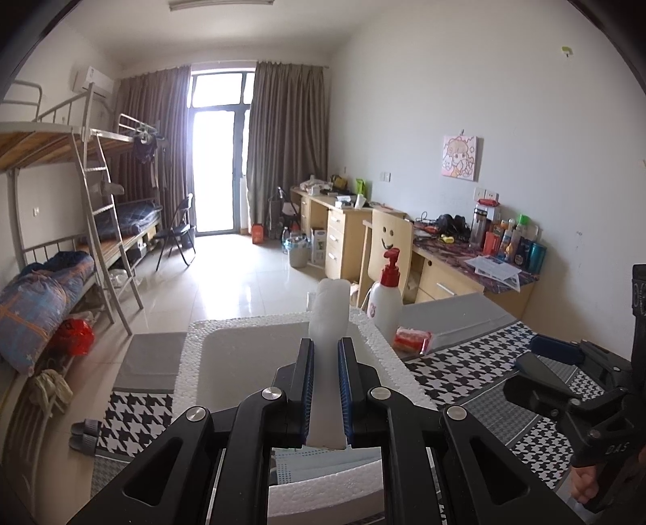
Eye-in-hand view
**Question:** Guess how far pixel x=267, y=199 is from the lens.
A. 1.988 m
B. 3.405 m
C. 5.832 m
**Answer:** B. 3.405 m

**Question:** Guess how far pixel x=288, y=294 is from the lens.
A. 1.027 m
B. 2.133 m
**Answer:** B. 2.133 m

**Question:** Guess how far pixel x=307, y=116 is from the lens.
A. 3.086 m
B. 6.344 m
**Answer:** A. 3.086 m

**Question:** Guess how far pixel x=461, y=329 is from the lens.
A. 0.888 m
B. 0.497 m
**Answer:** B. 0.497 m

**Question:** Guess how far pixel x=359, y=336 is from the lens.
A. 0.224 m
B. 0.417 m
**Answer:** A. 0.224 m

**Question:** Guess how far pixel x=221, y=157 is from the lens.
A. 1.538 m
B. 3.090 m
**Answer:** B. 3.090 m

